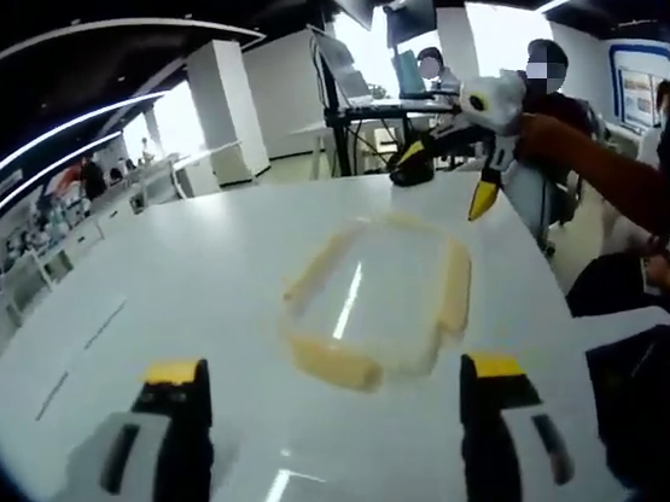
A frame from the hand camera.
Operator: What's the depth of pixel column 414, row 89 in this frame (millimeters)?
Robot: Maybe 1110 mm.
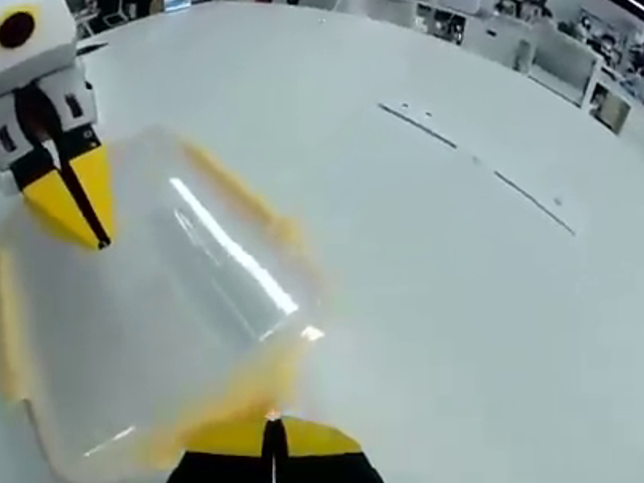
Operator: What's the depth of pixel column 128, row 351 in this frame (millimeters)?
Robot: Maybe 181 mm.
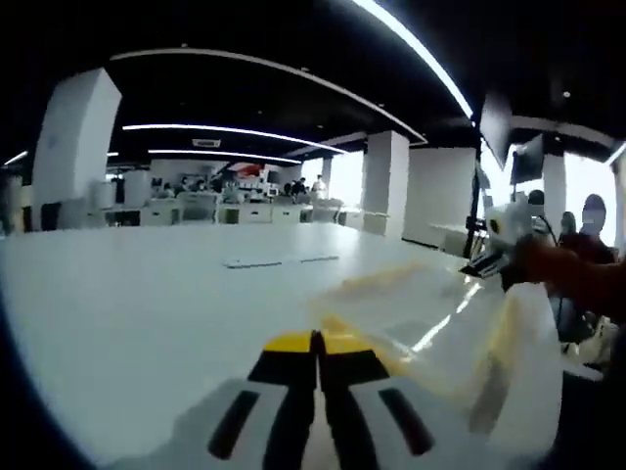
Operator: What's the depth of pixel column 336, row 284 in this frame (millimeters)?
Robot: Maybe 254 mm.
